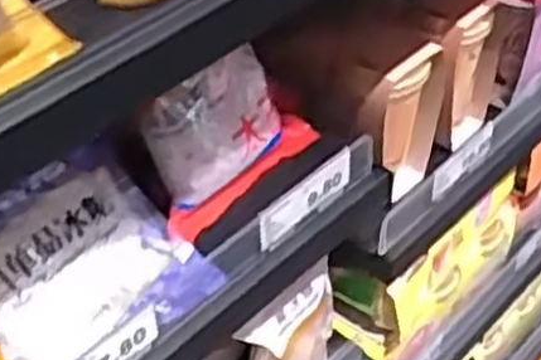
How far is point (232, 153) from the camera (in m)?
0.62
